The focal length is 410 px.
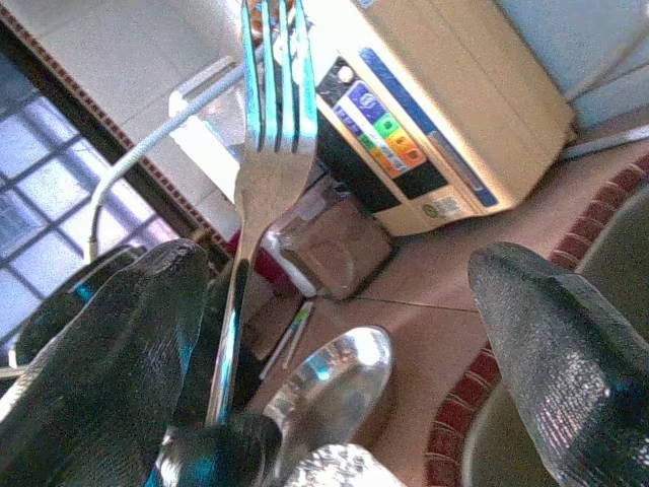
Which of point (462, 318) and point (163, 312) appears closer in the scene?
point (163, 312)

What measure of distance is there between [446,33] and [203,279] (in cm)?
35.3

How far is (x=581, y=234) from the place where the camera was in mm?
305

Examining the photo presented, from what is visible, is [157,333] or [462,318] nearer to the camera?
[157,333]

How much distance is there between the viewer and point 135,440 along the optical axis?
0.206ft

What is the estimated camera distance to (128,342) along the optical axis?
0.203ft

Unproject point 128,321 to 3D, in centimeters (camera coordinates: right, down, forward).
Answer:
(-3.1, 1.4, 6.4)

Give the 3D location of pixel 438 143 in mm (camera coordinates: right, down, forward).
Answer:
(104, -84, 366)

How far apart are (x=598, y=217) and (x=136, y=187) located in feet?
2.952

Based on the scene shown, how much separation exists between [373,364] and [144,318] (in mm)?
309

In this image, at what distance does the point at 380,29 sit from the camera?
1.096ft

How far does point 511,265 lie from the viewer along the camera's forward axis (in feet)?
0.270

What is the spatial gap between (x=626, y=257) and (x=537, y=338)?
30.1 centimetres

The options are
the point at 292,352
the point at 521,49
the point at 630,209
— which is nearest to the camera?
the point at 630,209

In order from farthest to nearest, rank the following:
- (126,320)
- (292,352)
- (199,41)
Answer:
(199,41) > (292,352) > (126,320)

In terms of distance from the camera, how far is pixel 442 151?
370 millimetres

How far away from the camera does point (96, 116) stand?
943mm

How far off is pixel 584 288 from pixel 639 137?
35.8cm

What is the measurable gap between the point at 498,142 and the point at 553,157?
6.5 cm

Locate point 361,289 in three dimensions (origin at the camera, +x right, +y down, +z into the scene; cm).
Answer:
(5.0, 7.2, 54.3)

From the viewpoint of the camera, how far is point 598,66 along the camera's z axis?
0.382 metres

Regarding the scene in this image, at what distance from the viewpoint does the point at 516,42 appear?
400 millimetres

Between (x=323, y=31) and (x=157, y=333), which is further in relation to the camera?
(x=323, y=31)
